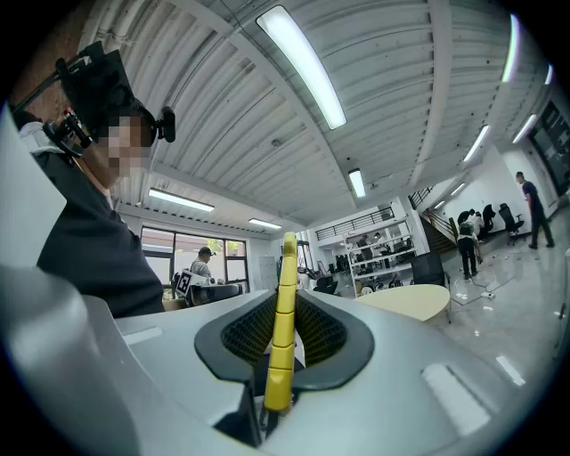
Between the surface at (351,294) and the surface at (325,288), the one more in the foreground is the surface at (325,288).
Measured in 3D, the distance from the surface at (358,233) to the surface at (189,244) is 5.00m.
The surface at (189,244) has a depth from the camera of 3.42m.
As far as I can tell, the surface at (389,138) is 1.71m from the camera.
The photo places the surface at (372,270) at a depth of 3.54m.
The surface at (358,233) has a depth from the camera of 3.66m.
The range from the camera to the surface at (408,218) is 3.10m.
